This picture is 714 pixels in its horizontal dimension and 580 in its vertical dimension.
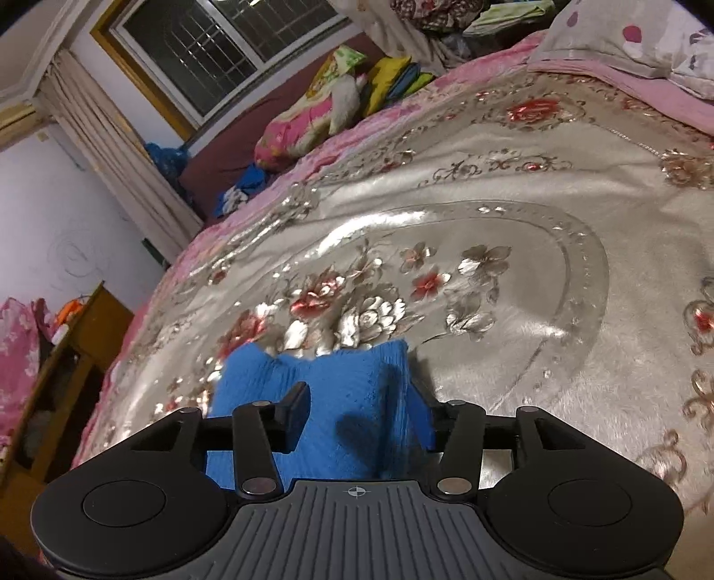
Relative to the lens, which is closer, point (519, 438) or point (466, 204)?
point (519, 438)

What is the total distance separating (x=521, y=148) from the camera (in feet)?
1.196

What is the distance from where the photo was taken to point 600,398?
14.3cm

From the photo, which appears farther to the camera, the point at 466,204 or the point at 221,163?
the point at 221,163

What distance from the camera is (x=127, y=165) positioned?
1754 millimetres

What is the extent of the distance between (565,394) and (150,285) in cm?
255.7

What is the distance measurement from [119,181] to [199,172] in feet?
2.072

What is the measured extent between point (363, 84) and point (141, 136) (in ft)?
5.631

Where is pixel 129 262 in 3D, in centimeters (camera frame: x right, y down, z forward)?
(-165.3, -33.1, 198.3)

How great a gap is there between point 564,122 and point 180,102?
2.498 meters

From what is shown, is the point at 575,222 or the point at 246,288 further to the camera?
the point at 246,288

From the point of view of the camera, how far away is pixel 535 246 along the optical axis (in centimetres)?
24.9

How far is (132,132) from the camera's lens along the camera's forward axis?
1734 millimetres

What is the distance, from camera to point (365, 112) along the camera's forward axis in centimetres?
134.7

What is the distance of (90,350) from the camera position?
112.6 centimetres

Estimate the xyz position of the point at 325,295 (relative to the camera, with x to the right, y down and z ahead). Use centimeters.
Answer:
(-3.9, -1.4, 38.3)

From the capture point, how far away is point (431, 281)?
29.9cm

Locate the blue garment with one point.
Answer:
(339,388)
